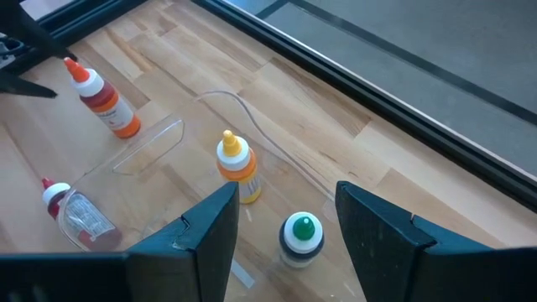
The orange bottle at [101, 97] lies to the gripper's left.
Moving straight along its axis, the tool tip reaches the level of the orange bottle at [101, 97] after 20 cm.
